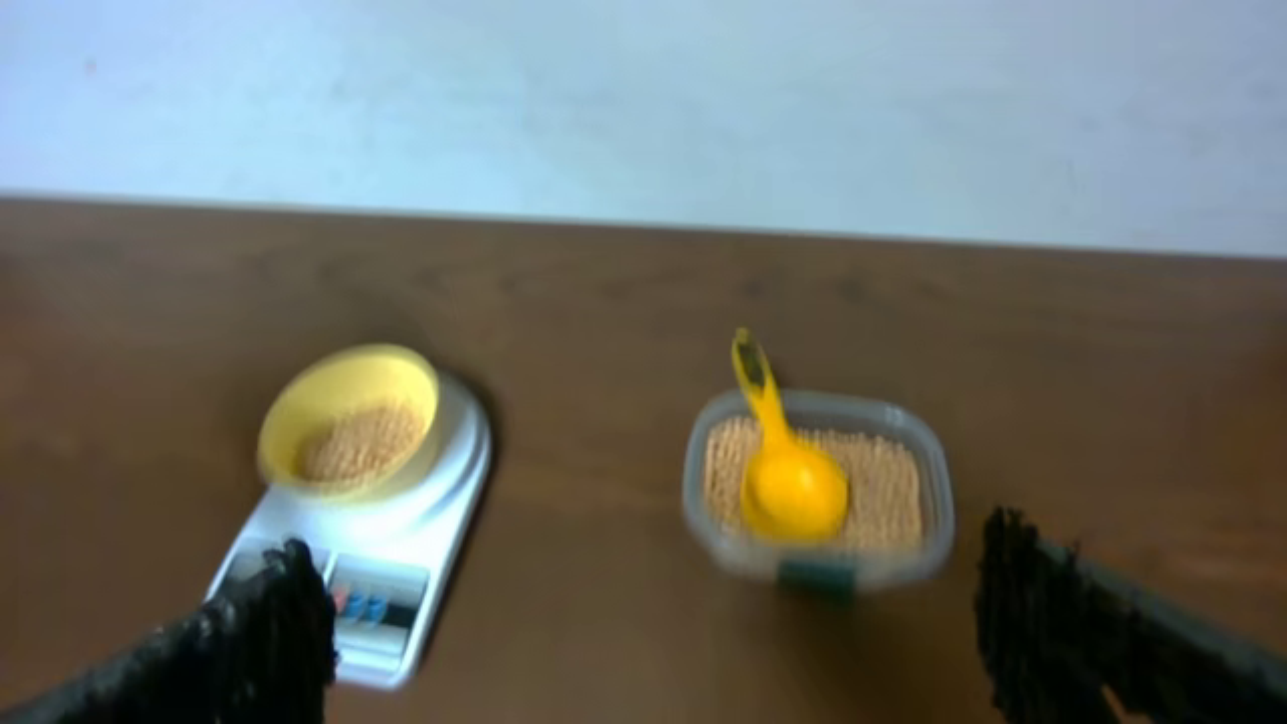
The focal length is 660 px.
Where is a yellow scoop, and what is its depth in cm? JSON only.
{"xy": [793, 483], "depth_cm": 40.9}
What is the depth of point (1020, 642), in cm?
8.5
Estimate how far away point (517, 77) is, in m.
0.61
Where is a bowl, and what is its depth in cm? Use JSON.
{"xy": [373, 375], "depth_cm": 47.9}
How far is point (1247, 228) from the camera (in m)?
0.60
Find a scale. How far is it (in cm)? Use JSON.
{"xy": [387, 541], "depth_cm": 44.4}
